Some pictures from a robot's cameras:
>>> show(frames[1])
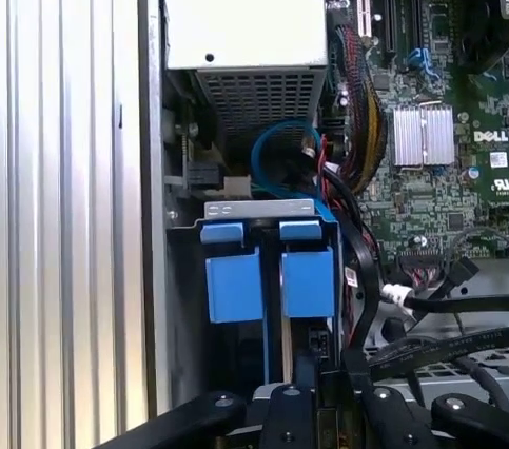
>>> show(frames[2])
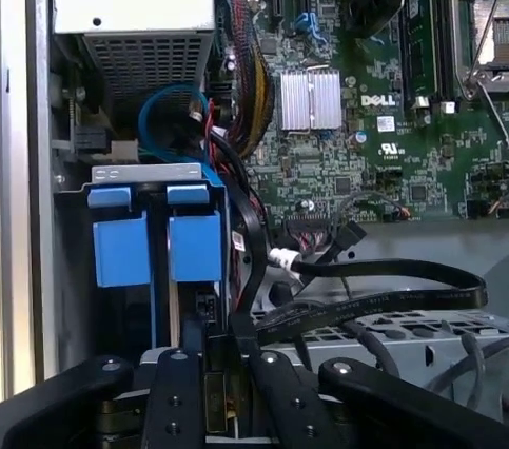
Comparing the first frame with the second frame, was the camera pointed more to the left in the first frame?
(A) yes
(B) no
(A) yes
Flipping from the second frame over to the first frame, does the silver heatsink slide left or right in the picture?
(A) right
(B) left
(A) right
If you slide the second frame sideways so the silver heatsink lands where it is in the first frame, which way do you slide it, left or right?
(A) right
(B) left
(A) right
